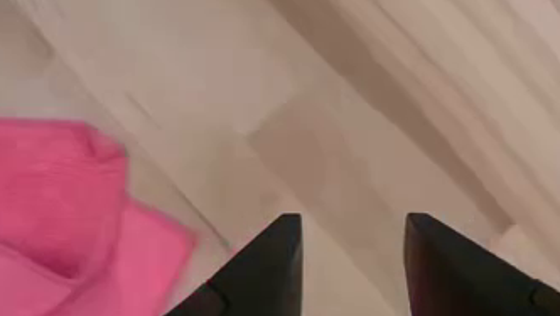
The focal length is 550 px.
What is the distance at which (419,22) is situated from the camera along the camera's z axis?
13.20 inches

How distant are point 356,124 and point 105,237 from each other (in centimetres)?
15.7

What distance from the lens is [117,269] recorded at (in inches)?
12.03

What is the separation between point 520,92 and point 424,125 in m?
0.07

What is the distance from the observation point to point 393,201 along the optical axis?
13.10 inches

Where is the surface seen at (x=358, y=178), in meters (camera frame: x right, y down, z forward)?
(0.048, 0.012, 0.330)

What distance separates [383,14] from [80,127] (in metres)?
0.19

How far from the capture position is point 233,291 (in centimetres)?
7.3

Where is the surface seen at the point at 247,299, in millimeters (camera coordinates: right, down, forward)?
(-4, 18, 70)

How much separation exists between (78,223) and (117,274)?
1.36 inches

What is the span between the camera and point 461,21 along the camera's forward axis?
338 mm

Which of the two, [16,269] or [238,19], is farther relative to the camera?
[238,19]

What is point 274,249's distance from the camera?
8.7 cm

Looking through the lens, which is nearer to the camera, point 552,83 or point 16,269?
point 16,269

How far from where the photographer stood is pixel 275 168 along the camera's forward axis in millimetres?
325

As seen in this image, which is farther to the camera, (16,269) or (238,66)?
(238,66)

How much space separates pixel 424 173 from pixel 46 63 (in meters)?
0.23

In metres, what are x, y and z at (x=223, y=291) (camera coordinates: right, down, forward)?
(-0.007, 0.017, 0.073)

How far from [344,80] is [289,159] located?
59mm

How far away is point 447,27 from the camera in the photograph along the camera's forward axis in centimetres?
33.7

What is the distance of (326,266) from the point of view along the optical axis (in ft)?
1.07
